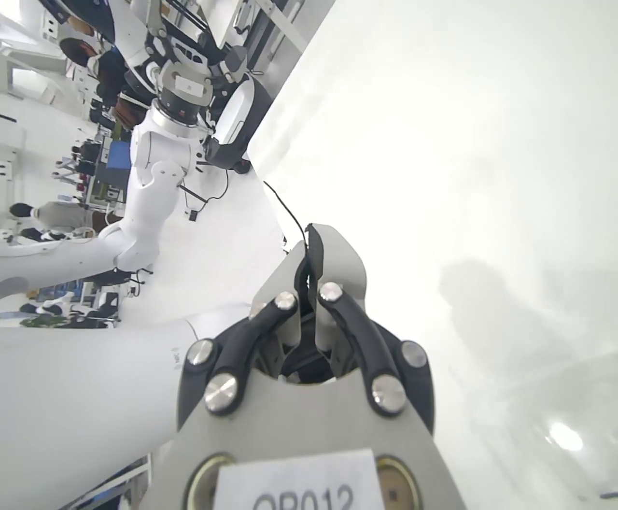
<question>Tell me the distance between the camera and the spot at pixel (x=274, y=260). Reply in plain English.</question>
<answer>In this image, the depth of the spot at pixel (x=274, y=260) is roughly 5.0ft.</answer>
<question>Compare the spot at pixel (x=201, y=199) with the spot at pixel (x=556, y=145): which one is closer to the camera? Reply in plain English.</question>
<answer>The nearer to the camera, of the spot at pixel (x=201, y=199) and the spot at pixel (x=556, y=145), is the spot at pixel (x=556, y=145).</answer>
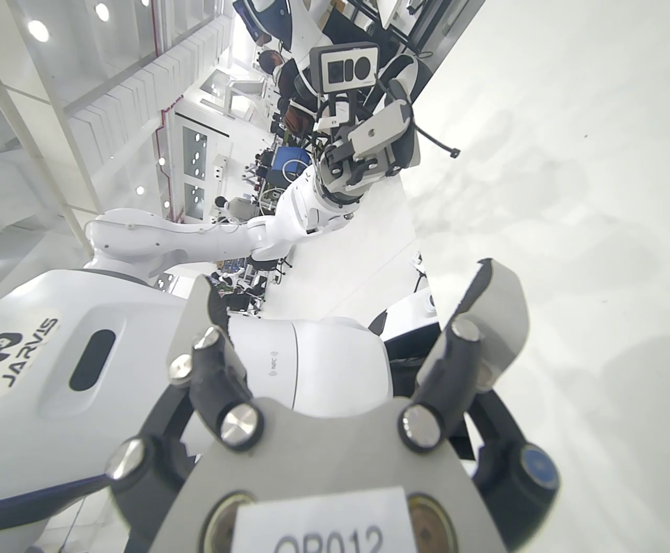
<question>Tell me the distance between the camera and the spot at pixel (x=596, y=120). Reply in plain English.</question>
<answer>In this image, the depth of the spot at pixel (x=596, y=120) is roughly 0.6ft.</answer>
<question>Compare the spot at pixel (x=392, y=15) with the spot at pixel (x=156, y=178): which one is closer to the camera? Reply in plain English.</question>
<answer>The nearer to the camera, of the spot at pixel (x=392, y=15) and the spot at pixel (x=156, y=178), is the spot at pixel (x=392, y=15).</answer>
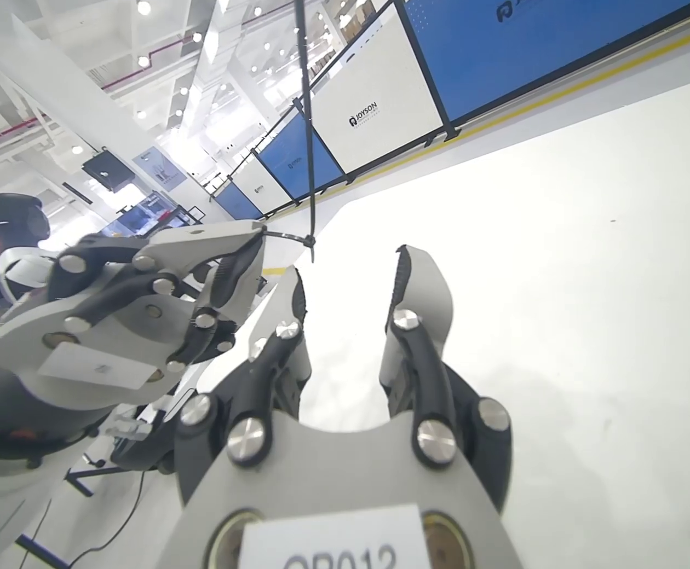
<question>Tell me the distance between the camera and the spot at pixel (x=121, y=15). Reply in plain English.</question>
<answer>In this image, the depth of the spot at pixel (x=121, y=15) is roughly 13.2ft.</answer>
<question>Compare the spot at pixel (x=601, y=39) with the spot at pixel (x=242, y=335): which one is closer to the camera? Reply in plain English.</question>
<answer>The nearer to the camera, of the spot at pixel (x=601, y=39) and the spot at pixel (x=242, y=335), is the spot at pixel (x=242, y=335).</answer>
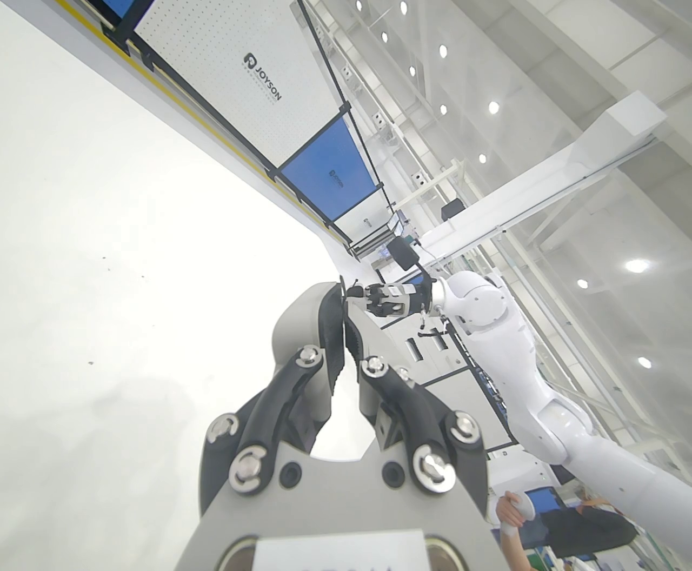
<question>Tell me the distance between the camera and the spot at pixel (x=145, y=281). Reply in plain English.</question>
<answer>In this image, the depth of the spot at pixel (x=145, y=281) is roughly 0.7ft.</answer>
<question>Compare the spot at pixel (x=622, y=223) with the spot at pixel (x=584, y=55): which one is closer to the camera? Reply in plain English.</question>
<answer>The nearer to the camera, of the spot at pixel (x=622, y=223) and the spot at pixel (x=584, y=55), is the spot at pixel (x=584, y=55).</answer>
